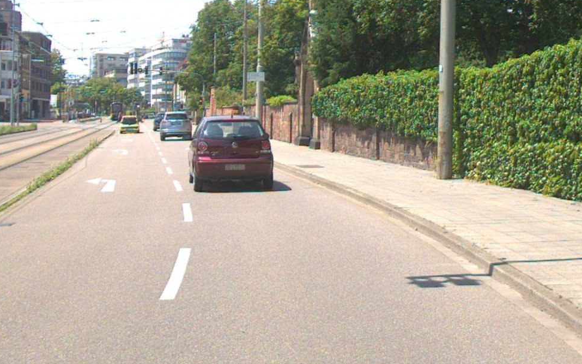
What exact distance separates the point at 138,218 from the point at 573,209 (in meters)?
6.64

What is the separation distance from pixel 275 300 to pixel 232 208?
8407 millimetres

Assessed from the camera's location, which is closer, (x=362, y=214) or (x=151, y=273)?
(x=151, y=273)

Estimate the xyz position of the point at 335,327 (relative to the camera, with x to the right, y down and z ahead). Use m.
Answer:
(0.33, 1.00, 7.08)

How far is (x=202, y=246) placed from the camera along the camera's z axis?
37.7 ft

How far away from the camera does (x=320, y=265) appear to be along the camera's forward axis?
990 centimetres

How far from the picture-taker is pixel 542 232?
1157cm

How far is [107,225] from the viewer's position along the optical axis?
1442 cm

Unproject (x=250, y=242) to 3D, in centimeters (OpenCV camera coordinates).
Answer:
(-48, 69, 1186)

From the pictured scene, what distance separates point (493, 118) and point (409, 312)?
11.9m

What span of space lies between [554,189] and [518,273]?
7.47 meters

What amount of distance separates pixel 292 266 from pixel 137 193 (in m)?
10.5

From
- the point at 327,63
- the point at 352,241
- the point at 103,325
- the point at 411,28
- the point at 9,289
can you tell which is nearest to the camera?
the point at 103,325

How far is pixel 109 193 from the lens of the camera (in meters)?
20.0

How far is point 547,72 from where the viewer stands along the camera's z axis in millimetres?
15946

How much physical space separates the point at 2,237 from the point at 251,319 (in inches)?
258

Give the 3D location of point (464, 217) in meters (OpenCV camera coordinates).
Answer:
(2.41, 0.47, 13.32)

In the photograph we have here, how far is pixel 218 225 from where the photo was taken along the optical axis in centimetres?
1379

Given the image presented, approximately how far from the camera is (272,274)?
31.2ft

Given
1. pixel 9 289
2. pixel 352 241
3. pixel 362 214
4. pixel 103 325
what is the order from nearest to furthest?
pixel 103 325
pixel 9 289
pixel 352 241
pixel 362 214

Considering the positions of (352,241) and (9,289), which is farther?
(352,241)

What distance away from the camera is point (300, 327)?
7.19 m

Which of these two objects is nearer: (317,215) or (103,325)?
(103,325)
